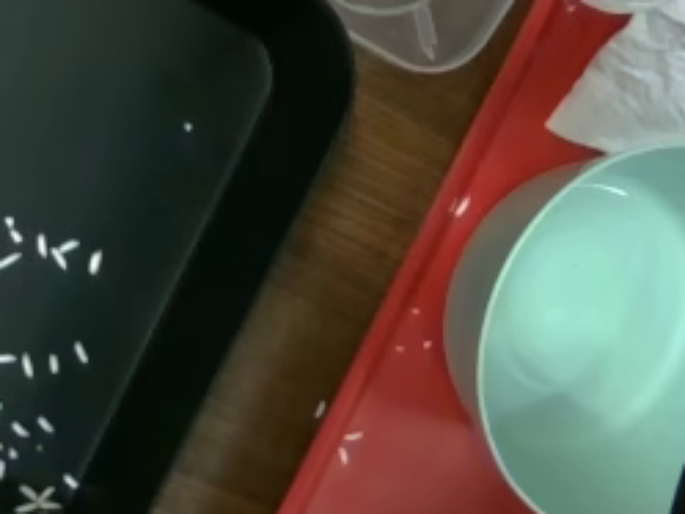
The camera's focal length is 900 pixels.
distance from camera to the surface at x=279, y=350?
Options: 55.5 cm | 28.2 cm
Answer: 28.2 cm
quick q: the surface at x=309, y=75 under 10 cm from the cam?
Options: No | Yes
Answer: No
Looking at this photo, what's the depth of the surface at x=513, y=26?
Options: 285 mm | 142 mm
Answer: 285 mm
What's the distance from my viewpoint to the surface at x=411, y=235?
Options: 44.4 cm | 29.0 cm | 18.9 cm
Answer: 29.0 cm
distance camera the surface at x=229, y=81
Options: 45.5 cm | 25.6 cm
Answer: 25.6 cm
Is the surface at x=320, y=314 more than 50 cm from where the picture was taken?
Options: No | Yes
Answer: No
